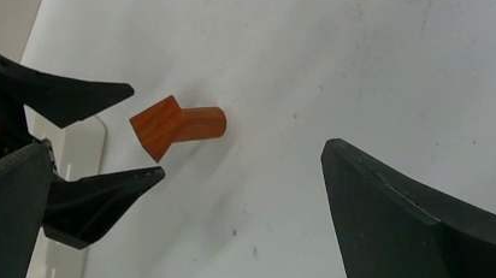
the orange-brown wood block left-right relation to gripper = left
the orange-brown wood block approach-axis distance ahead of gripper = 14.7 cm
